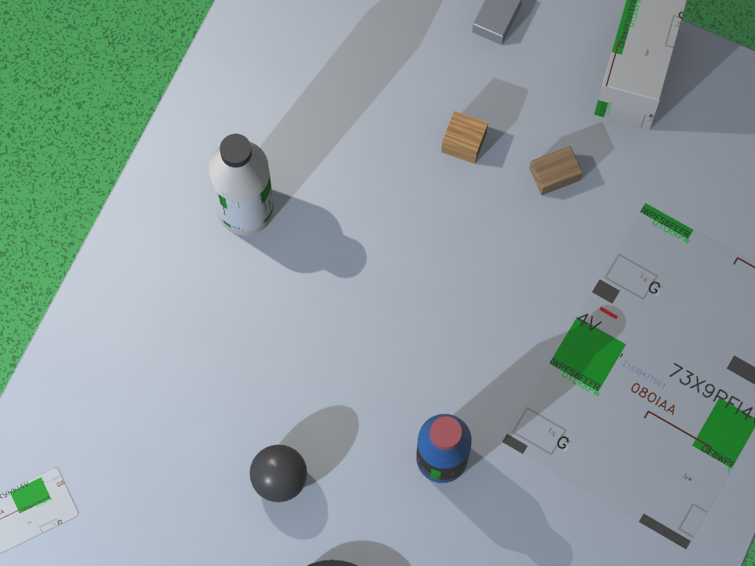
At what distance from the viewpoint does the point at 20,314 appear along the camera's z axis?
2.797 meters

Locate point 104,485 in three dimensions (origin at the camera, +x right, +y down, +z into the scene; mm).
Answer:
(-271, 202, 2080)

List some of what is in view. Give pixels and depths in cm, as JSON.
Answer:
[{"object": "bottle", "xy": [443, 448], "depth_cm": 198.2}, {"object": "box", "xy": [640, 60], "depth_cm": 213.0}]

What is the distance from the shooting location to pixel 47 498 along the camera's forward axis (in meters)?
2.075

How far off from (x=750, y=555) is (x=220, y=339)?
91.4cm

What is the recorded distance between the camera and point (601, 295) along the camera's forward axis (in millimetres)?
2140

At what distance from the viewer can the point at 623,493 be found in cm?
207.9

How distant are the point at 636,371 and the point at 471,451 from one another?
0.188m

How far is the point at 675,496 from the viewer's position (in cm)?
207.8

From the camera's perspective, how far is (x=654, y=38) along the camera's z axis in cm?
213.7

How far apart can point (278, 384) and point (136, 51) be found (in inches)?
36.85

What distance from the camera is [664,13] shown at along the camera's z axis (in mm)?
2145

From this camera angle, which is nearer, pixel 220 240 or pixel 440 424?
pixel 440 424

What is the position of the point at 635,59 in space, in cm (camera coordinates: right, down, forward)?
(26.4, -22.8, 213.0)

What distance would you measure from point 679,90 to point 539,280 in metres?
0.259

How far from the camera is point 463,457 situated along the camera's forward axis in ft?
6.588

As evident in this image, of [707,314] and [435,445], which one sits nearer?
[435,445]
